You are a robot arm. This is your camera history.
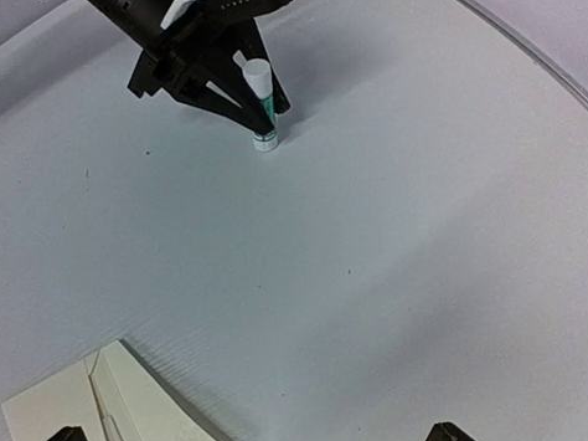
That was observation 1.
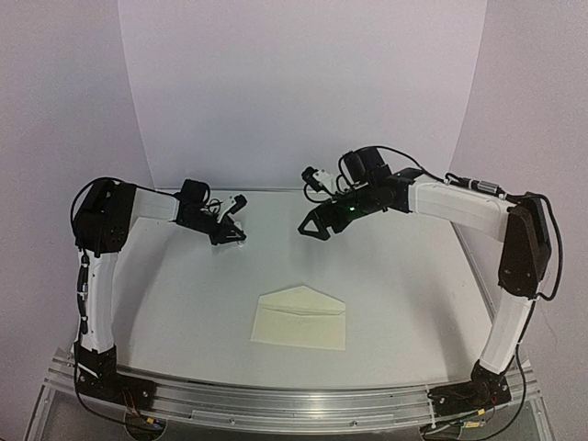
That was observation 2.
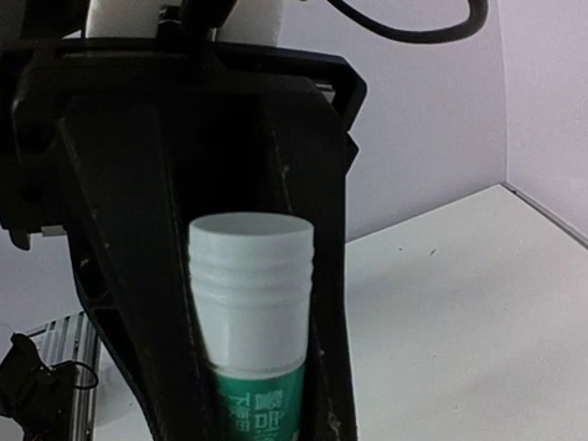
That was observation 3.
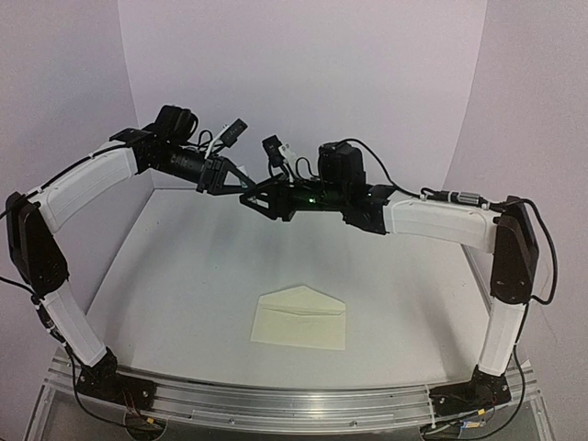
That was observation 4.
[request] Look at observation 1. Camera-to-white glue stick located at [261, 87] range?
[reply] Close to 29.0 cm.
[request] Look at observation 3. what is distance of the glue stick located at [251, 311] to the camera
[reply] Roughly 6.0 cm from the viewpoint.
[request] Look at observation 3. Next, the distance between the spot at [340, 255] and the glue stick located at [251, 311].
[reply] approx 2.8 cm
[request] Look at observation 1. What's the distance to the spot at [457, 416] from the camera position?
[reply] Roughly 25.4 cm.
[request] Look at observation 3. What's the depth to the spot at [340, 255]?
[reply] I'd estimate 8.3 cm.
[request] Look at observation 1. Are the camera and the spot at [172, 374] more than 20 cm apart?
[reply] yes
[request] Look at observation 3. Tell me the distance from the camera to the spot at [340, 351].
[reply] Maybe 7.6 cm.
